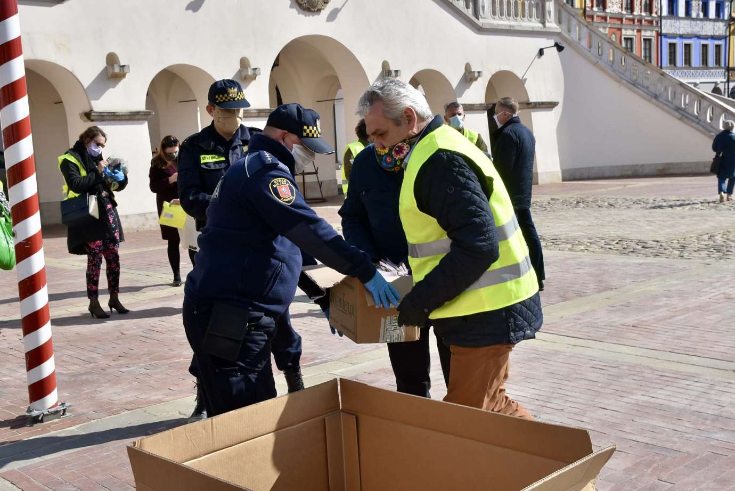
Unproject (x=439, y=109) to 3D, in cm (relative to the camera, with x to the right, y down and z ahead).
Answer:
(208, -392, 2452)

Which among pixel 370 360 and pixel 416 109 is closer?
pixel 416 109

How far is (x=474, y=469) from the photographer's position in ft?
7.88

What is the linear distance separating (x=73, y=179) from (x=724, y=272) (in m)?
6.94

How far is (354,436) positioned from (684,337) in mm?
4556

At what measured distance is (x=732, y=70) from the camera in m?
64.6

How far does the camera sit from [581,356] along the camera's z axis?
6.06 meters

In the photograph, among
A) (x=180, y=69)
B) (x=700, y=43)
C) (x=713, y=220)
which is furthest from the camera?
(x=700, y=43)

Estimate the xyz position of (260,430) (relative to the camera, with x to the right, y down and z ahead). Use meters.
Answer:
(-0.32, 0.56, 2.56)

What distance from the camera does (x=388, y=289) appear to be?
3.30m

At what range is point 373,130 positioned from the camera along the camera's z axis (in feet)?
10.4

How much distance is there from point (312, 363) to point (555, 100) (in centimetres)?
2241

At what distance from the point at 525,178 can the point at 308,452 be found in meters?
5.68

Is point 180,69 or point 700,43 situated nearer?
point 180,69

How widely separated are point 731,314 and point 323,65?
17.6 metres

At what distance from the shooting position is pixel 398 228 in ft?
13.0

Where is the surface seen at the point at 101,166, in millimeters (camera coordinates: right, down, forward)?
(-2643, -786, 8430)

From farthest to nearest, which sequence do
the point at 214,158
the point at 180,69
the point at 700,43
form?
the point at 700,43, the point at 180,69, the point at 214,158

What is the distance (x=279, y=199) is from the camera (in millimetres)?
3287

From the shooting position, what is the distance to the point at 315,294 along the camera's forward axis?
145 inches

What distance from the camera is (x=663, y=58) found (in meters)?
61.2

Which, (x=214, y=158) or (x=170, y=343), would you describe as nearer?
(x=214, y=158)

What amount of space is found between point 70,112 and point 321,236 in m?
14.7
